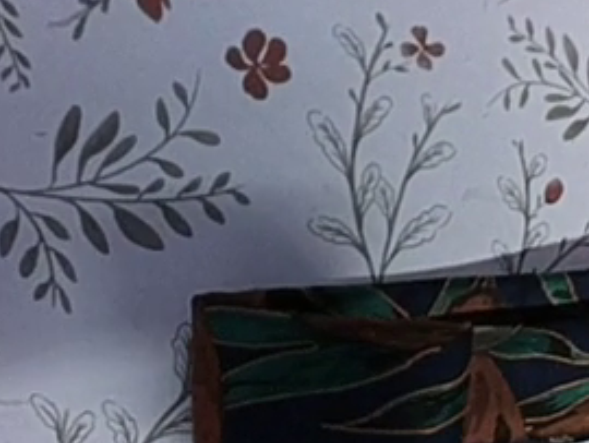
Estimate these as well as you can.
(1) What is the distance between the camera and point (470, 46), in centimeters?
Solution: It's 20.0 cm away.
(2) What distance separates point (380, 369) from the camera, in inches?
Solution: 5.5 in or so.
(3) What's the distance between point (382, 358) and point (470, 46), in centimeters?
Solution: They're about 10.2 cm apart.
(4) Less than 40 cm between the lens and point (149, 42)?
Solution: yes
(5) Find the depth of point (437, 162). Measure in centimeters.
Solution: Somewhere near 19.5 cm.
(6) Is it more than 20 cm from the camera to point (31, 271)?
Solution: no
